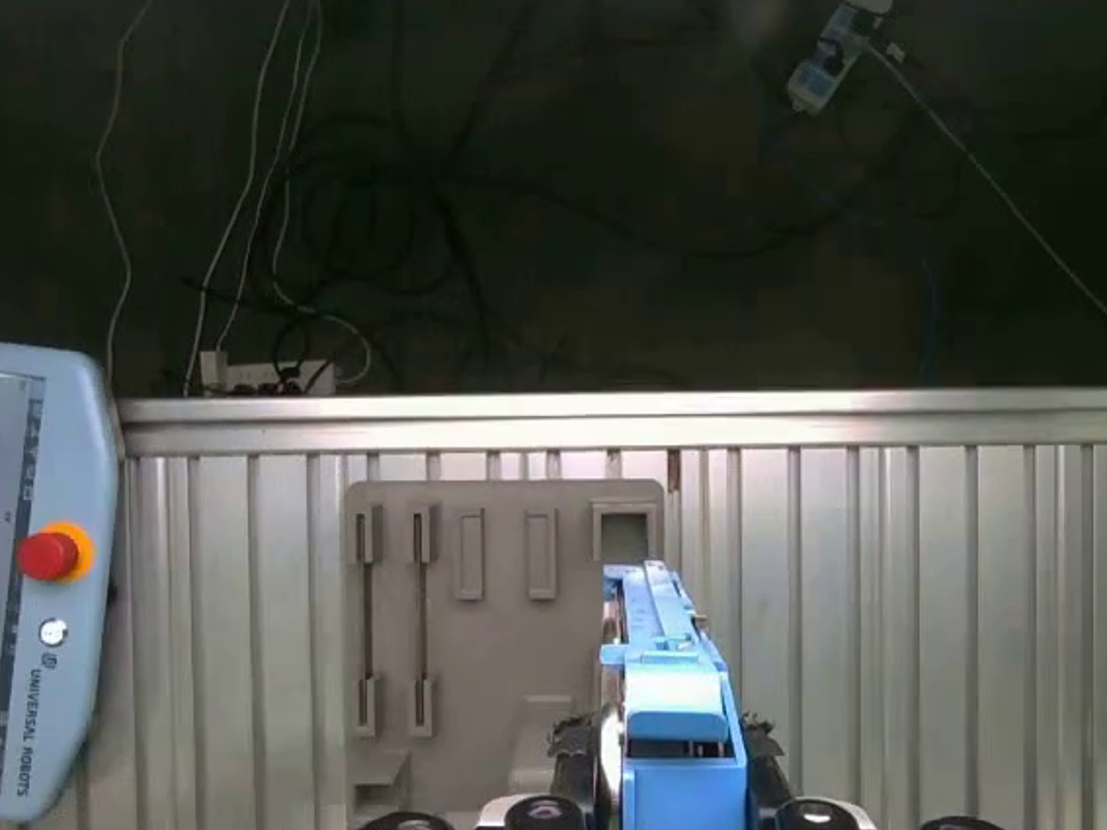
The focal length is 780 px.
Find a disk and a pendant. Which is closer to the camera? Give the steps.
Disk: at (672, 717), depth ≈ 13.3 cm
Pendant: at (38, 641), depth ≈ 47.4 cm
Compare the depths: 13.3 < 47.4
Closer to the camera: disk
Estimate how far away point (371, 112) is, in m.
1.340
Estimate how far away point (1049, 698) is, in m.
0.518
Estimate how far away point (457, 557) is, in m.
0.495
